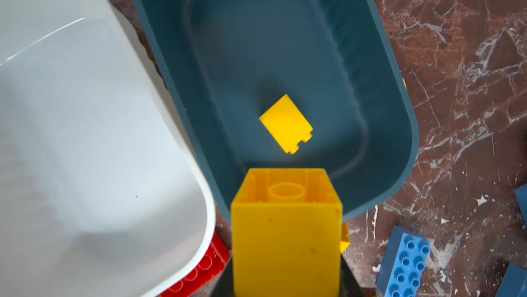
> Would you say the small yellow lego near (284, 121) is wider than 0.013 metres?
Yes.
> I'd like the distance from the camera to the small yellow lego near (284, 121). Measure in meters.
0.199 metres.
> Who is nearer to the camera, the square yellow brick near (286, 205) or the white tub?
The square yellow brick.
